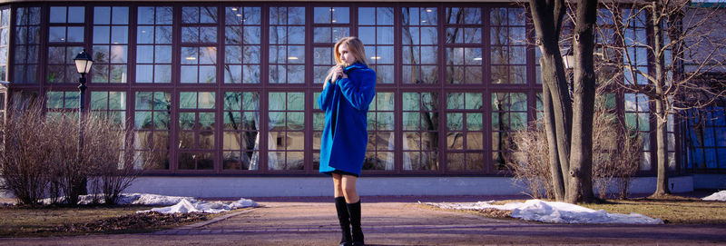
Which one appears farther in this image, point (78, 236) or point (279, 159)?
point (279, 159)

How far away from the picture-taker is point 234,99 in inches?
614

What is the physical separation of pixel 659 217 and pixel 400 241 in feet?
11.6

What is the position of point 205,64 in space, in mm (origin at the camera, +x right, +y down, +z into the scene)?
(-3845, -1418, 15641)

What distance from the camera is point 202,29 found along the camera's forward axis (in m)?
15.7

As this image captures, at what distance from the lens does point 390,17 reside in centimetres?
1580

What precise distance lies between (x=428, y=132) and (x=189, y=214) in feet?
28.4

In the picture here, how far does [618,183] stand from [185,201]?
760cm

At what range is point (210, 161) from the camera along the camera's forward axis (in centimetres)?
1542

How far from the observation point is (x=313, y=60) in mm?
15625

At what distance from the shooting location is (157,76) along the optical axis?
51.2 ft

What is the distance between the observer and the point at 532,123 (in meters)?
14.2

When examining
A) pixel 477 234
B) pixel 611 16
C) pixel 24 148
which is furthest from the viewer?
pixel 611 16

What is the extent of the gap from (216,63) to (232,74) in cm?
49

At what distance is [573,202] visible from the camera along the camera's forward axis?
9258mm

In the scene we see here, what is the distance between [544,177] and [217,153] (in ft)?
26.1

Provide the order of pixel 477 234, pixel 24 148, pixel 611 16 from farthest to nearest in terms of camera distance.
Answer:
pixel 611 16, pixel 24 148, pixel 477 234

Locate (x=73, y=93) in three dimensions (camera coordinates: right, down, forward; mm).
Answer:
(-7016, -727, 15547)

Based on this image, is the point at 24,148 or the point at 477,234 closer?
the point at 477,234

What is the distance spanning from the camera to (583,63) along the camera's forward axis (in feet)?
30.3

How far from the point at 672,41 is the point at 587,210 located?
7.79 meters

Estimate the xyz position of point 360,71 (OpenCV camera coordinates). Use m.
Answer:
(-0.01, -0.34, 4.16)

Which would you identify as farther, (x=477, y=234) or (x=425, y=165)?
(x=425, y=165)
